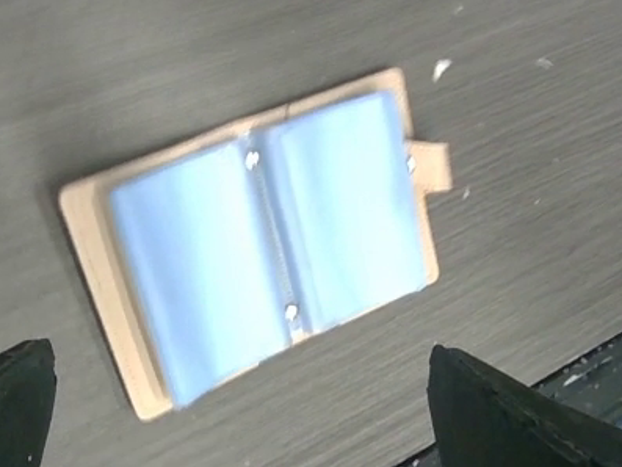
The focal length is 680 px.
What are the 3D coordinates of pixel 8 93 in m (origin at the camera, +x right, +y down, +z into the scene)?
(-0.107, -0.050, 0.233)

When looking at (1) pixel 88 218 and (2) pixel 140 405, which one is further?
(2) pixel 140 405

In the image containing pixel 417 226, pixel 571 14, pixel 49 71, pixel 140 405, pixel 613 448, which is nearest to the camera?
pixel 613 448

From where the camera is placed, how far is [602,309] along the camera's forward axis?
1.371 ft

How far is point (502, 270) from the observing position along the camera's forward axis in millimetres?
370

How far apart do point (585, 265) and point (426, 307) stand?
0.113 m

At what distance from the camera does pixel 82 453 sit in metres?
0.272

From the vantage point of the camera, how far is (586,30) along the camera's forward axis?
36.5cm

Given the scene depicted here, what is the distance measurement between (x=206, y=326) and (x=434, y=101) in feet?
0.495

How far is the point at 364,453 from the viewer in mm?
348

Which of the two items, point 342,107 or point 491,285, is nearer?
point 342,107

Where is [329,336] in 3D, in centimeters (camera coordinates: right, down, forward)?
(0.8, 4.9, 32.2)

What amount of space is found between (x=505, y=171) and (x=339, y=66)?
0.112 meters

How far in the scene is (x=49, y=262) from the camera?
25.0 centimetres

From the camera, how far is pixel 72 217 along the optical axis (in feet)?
0.796

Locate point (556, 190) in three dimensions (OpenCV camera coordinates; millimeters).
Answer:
(131, -23, 378)

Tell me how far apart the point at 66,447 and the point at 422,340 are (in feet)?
0.596

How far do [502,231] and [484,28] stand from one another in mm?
102

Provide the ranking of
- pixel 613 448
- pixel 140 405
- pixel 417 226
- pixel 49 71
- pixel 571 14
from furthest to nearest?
pixel 571 14 → pixel 417 226 → pixel 140 405 → pixel 49 71 → pixel 613 448

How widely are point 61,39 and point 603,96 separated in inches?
11.16

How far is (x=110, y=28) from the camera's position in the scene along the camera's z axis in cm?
24.6

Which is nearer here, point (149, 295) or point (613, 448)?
point (613, 448)

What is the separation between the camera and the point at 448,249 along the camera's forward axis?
348mm
